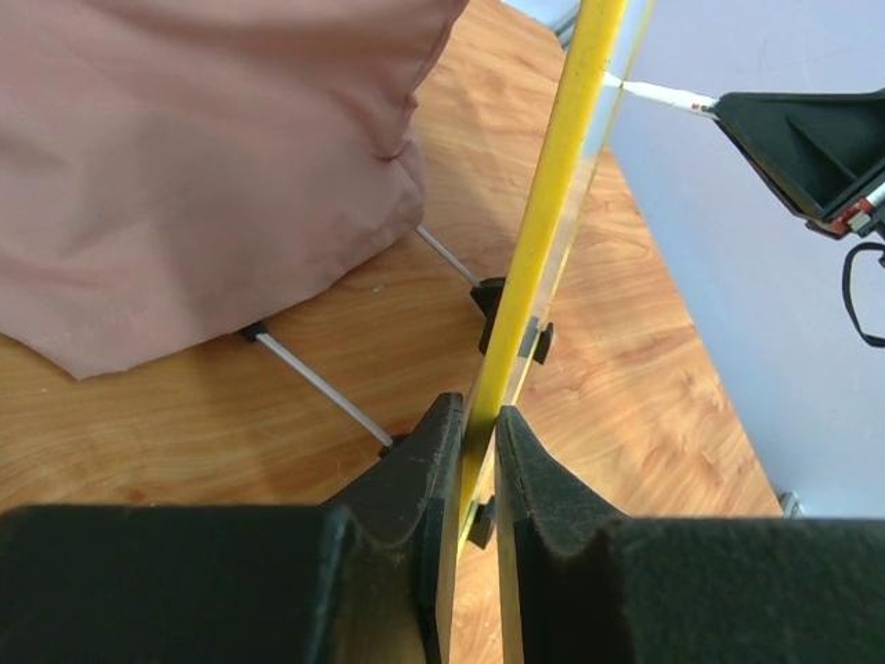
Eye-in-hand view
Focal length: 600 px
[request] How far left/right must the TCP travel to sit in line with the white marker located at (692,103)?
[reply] right: 11 cm
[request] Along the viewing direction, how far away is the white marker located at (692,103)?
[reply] 32 cm
